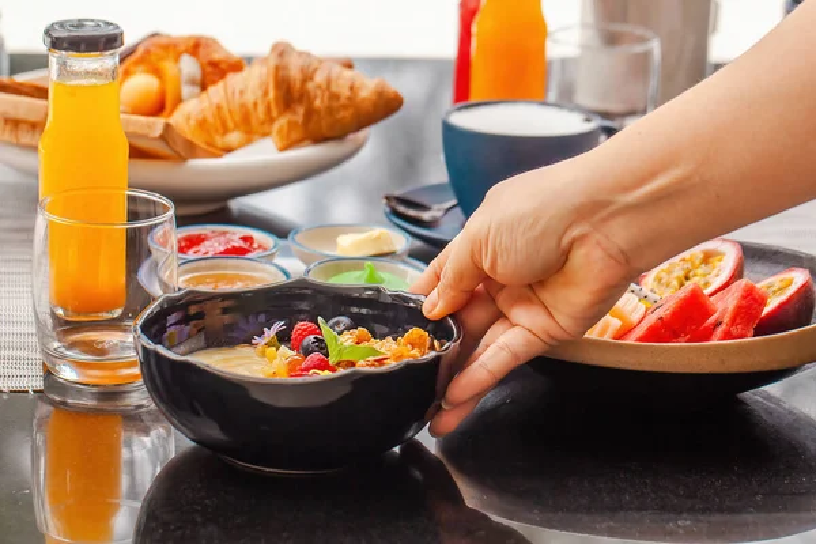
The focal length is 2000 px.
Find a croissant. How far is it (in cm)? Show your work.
Location: (286, 102)
Opposite edges: (172, 116), (395, 91)
Apparent size = sqrt((395 - 172)^2 + (116 - 91)^2) = 224 px
Physical size ≈ 15.9 cm
Distance from the camera = focal length * physical size / apparent size = 2000 * 15.9 / 224 = 142.0 cm
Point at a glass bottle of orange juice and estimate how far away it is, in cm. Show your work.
Location: (86, 166)
Opposite edges: (80, 19), (89, 318)
Apparent size = sqrt((89 - 80)^2 + (318 - 19)^2) = 299 px
Physical size ≈ 15.9 cm
Distance from the camera = focal length * physical size / apparent size = 2000 * 15.9 / 299 = 106.4 cm
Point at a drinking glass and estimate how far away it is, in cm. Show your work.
Location: (97, 279)
Opposite edges: (78, 381), (114, 189)
Apparent size = sqrt((114 - 78)^2 + (381 - 189)^2) = 195 px
Physical size ≈ 10.1 cm
Distance from the camera = focal length * physical size / apparent size = 2000 * 10.1 / 195 = 103.6 cm
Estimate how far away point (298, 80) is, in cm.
141.8
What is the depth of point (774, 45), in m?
0.91
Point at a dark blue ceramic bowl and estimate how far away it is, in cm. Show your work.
Location: (301, 401)
Opposite edges: (140, 363), (445, 385)
Apparent size = sqrt((445 - 140)^2 + (385 - 363)^2) = 306 px
Physical size ≈ 14.4 cm
Distance from the camera = focal length * physical size / apparent size = 2000 * 14.4 / 306 = 94.1 cm
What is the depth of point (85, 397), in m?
1.04
